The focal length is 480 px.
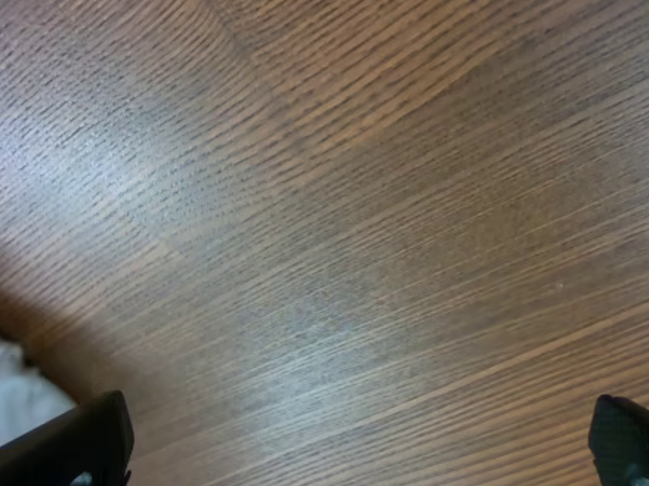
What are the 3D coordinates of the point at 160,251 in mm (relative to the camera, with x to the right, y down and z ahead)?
(-68, 4, 209)

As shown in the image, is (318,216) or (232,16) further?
(318,216)

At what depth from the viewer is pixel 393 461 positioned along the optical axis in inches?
10.00

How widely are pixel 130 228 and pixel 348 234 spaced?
0.295 feet

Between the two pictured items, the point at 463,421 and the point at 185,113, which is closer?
the point at 185,113

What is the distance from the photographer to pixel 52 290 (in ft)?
0.749

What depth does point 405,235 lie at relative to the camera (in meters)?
0.188

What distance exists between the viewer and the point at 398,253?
19.2 centimetres

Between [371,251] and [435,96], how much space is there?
0.215 feet

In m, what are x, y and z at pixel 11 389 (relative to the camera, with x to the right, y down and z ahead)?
(-0.158, 0.074, 0.259)

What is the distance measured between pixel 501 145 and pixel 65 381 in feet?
0.787

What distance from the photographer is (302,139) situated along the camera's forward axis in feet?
0.576

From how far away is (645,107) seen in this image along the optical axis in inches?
5.94

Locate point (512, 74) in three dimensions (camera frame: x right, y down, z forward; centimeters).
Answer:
(6.2, -5.6, 15.3)

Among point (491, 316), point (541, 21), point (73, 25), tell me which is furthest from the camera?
point (491, 316)

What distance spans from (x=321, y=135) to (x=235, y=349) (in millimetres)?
112

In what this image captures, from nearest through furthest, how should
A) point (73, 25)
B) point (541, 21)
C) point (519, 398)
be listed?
1. point (541, 21)
2. point (73, 25)
3. point (519, 398)

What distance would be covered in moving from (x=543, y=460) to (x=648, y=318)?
9.8cm

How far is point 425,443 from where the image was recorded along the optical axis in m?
0.244

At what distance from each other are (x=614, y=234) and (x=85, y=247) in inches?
8.51

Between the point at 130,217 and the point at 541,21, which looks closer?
the point at 541,21

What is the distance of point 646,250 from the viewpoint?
175 millimetres

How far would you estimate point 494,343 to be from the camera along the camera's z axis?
0.679 ft
